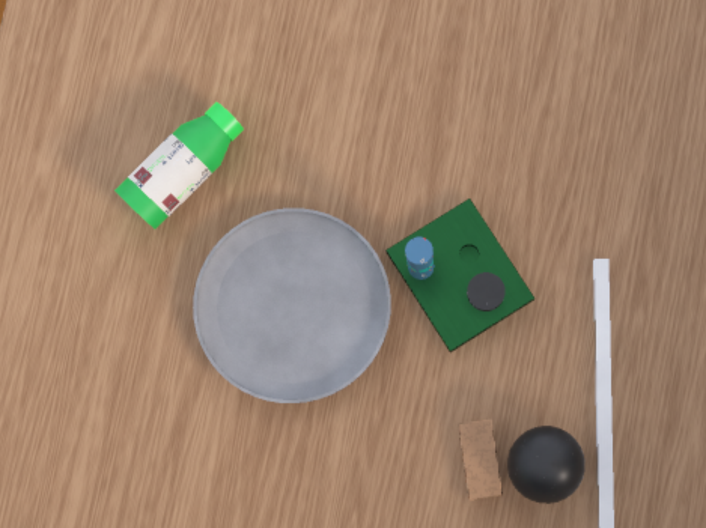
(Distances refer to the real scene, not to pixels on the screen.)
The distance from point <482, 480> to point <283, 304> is 208 mm.
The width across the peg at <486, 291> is 30 mm.
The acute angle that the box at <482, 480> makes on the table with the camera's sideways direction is 83°.
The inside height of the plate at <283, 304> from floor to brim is 11 mm.
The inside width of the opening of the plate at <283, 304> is 149 mm.
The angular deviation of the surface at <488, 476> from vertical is 90°.
